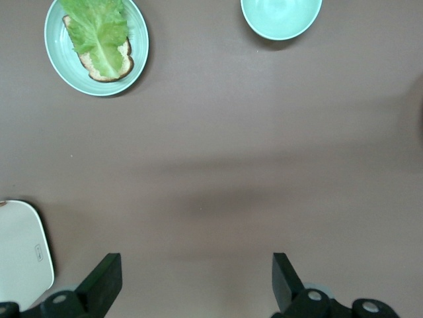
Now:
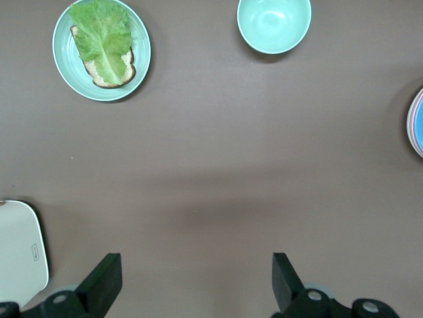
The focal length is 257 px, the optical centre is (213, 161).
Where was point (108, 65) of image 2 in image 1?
[104, 57]
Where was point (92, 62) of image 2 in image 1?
[88, 55]
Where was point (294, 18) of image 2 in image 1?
[303, 0]
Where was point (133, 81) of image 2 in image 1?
[131, 74]
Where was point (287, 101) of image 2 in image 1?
[296, 90]
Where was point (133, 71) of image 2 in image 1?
[131, 63]
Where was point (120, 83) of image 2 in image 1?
[117, 76]
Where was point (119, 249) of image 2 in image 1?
[122, 245]
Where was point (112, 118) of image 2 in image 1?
[110, 113]
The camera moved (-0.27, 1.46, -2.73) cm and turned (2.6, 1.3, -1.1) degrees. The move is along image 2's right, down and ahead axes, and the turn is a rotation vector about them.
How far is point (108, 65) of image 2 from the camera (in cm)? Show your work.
In image 1: (104, 57)
Lens distortion: small
With the camera's turn undone = (104, 57) rotated by (-2.6, -1.3, 1.1) degrees = (101, 67)
Disparity in x = 101 - 108 = -7 px, too small to triangulate
Depth: about 50.6 cm
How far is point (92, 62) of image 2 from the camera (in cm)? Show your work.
In image 1: (88, 55)
Lens distortion: small
With the camera's turn undone = (88, 55) rotated by (-2.6, -1.3, 1.1) degrees = (85, 65)
Disparity in x = 85 - 92 = -7 px, too small to triangulate
Depth: about 52.4 cm
